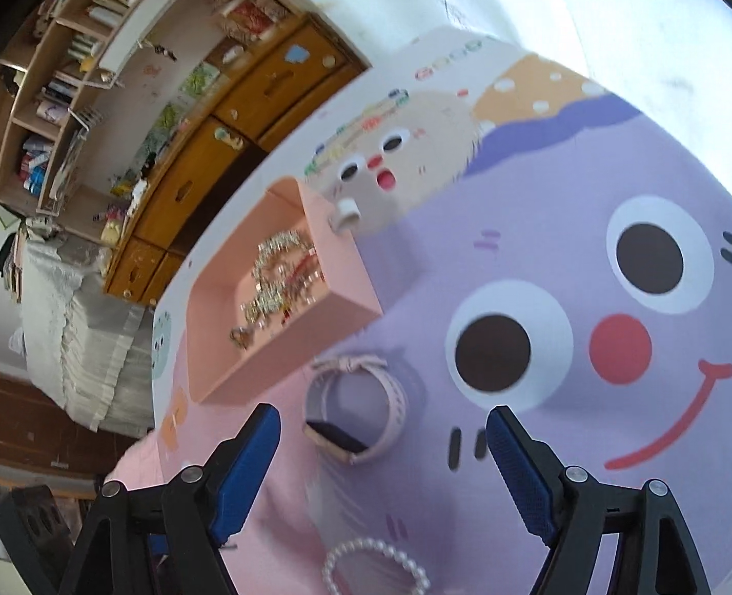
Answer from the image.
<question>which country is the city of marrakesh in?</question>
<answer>marrakesh is in morocco.</answer>
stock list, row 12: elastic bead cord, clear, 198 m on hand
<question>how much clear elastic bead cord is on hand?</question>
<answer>there are 198 m of clear elastic bead cord on hand.</answer>
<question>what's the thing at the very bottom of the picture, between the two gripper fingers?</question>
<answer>a string of white beads</answer>
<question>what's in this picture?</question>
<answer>a robot gripper is reaching over a purple cartoon-face tablecloth that has a pink box of jewelry, a watch and a string of white beads on it.</answer>
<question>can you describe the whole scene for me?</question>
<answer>a table is covered with a cloth printed with big cartoon faces, mostly purple, and a black gripper with blue fingertips hangs over it. on the cloth are an open pink box with shiny jewelry inside, a watch with a pale pink band and some white beads. wooden drawers and cluttered shelves are in the background.</answer>
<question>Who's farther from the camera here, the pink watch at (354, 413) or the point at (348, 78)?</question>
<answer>point at (348, 78)</answer>
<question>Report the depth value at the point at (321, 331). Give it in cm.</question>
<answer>23.4</answer>
